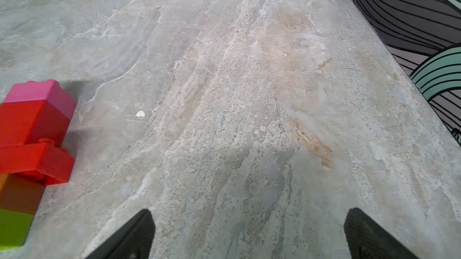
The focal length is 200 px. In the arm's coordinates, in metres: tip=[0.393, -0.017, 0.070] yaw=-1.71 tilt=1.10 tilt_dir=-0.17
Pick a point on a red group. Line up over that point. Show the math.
Red group: pixel (20, 146)
Going straight down, the gripper lands at: (239, 234)
Gap right in the image: about -0.159 m
Gap up in the image: about 0.044 m
Image right, in the arm's axes = (cos(yaw), sin(yaw)) = (cos(-1.71), sin(-1.71)) = (-0.139, -0.990)
Image up, in the arm's axes = (-sin(yaw), cos(yaw)) = (0.990, -0.139)
Move = gap right * image right + gap up * image up = -0.159 * (-0.139, -0.990) + 0.044 * (0.990, -0.139) = (0.066, 0.151) m
New position = tip + move = (0.393, -0.017) + (0.066, 0.151) = (0.459, 0.134) m
Distance to move = sqrt(0.066^2 + 0.151^2) = 0.165 m
Already lined up (within 0.02 m)? 0.165 >= 0.02, so no
